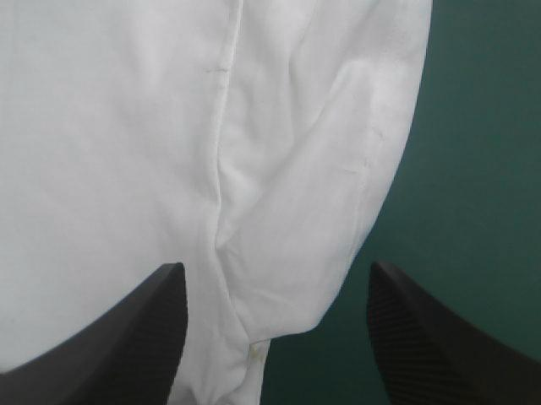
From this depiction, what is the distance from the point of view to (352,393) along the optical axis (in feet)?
0.710

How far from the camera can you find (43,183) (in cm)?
21.9

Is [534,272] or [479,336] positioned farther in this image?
[534,272]

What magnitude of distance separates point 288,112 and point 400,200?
7.1 cm

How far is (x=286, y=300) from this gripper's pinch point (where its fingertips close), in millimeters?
94

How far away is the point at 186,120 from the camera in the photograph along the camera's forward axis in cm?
21.3

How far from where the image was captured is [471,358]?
0.073 meters

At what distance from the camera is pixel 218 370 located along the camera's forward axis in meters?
0.214

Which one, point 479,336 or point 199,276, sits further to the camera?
point 199,276

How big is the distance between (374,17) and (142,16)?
0.115 m

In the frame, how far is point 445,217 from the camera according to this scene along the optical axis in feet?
0.684

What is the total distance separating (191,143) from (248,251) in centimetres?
6.3

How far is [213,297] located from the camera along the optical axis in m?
0.215

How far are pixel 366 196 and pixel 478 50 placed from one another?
8.8cm

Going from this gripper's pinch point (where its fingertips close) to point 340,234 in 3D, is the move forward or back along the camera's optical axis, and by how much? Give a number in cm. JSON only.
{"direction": "forward", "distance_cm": 8.7}

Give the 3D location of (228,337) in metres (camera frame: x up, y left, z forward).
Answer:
(-0.079, 0.021, 0.213)

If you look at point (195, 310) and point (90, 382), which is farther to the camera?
point (195, 310)

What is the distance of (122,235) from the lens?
0.218 m

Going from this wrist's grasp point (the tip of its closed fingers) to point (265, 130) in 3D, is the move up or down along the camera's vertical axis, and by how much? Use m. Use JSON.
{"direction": "up", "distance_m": 0.059}

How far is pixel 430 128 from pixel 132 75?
152 millimetres

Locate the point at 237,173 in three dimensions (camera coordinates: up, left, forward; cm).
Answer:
(0.5, 1.6, 21.3)

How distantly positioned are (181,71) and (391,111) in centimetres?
10.7

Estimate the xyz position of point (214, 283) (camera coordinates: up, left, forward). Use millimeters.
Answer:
(-52, 28, 214)

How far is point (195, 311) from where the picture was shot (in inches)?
8.52

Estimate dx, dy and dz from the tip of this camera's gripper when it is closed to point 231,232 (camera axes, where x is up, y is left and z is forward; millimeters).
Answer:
(7, 21, 91)
